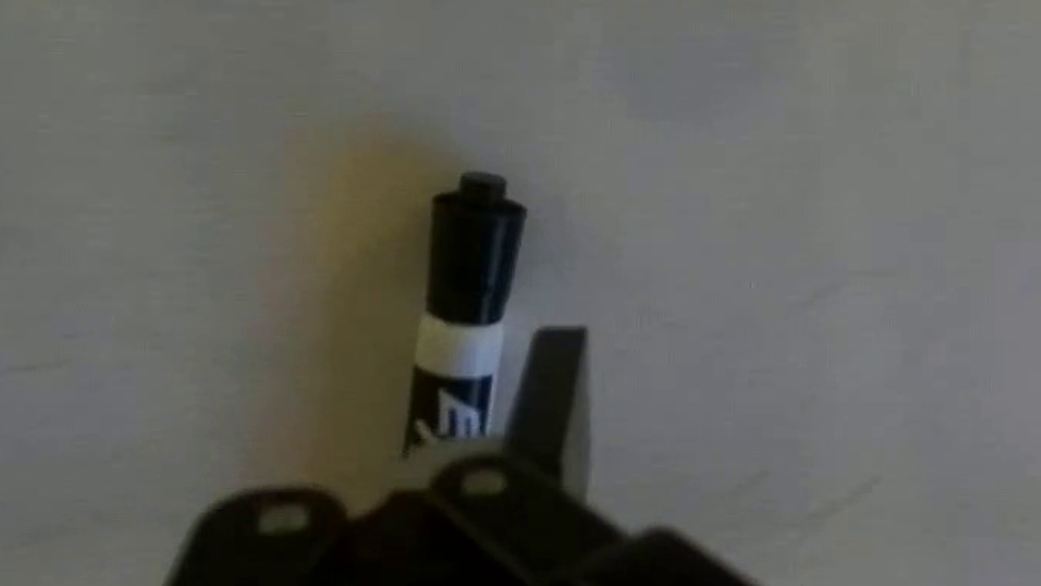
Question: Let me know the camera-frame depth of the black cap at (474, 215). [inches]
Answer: I'd say 8.6 inches.

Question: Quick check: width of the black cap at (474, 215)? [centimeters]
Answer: Something like 1.7 centimeters.

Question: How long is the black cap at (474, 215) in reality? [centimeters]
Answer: That's around 3.0 centimeters.

